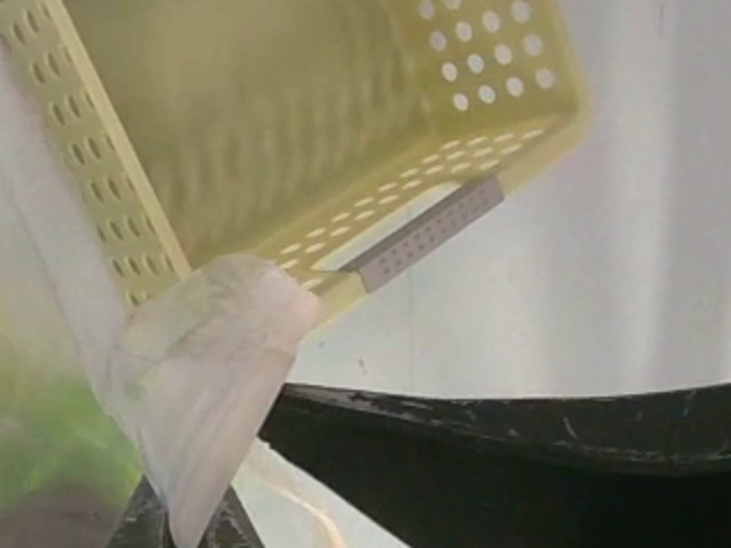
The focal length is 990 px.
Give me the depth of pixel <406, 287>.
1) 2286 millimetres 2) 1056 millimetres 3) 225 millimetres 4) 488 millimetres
4) 488 millimetres
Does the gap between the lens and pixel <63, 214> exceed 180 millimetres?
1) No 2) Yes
2) Yes
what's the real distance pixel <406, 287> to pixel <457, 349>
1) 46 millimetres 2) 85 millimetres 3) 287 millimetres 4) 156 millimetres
1) 46 millimetres
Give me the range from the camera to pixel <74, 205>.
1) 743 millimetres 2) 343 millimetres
2) 343 millimetres
